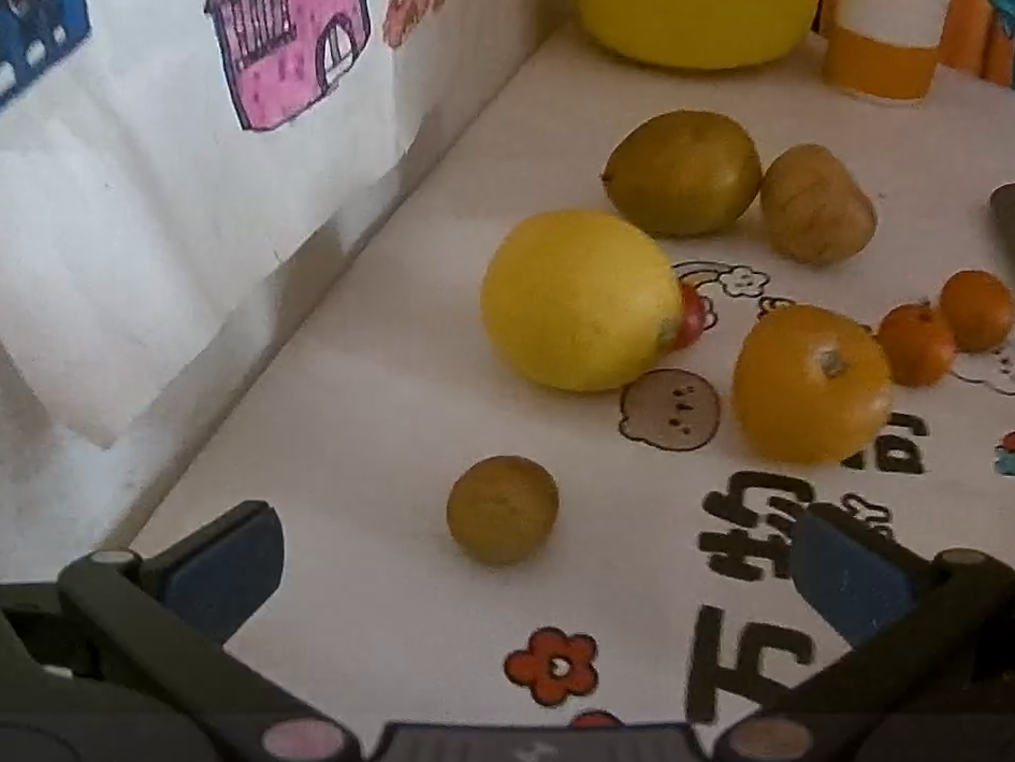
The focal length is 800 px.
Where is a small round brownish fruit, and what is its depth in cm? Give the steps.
Location: (501, 508)
Endpoints: (446, 511), (559, 511)
Span in the image = 559 - 446 = 113 px
Actual span ≈ 2.8 cm
Distance = focal length * actual span / span in the image = 800 * 2.8 / 113 = 19.8 cm
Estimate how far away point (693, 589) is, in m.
0.19
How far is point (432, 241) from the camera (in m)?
0.33
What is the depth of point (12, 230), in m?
0.14
